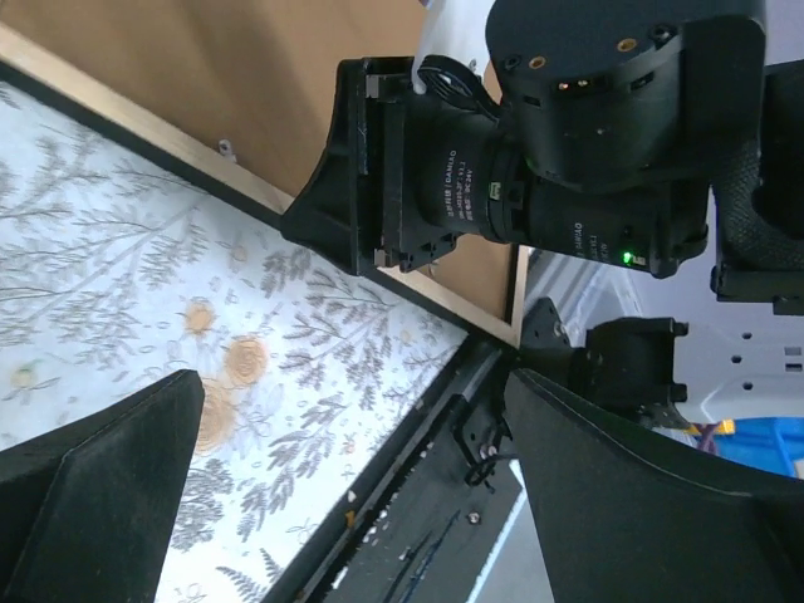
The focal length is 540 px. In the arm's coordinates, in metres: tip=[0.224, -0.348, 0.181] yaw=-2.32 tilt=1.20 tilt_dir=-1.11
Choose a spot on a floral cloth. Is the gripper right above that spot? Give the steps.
Floral cloth: pixel (49, 277)
Going straight down, the gripper lands at: (128, 388)
Offset right in the image ≈ -0.041 m
Offset up in the image ≈ 0.050 m
Image right, in the arm's axes = (cos(yaw), sin(yaw)) = (cos(-2.32), sin(-2.32)) = (-0.681, -0.732)
Image up, in the arm's axes = (-sin(yaw), cos(yaw)) = (0.732, -0.681)
Move = offset right * image right + offset up * image up = -0.041 * (-0.681, -0.732) + 0.050 * (0.732, -0.681) = (0.065, -0.004) m
New position = tip + move = (0.224, -0.348) + (0.065, -0.004) = (0.289, -0.352) m
Length of the move = sqrt(0.065^2 + (-0.004)^2) = 0.065 m
Lined up (within 0.02 m)? 0.065 >= 0.02, so no
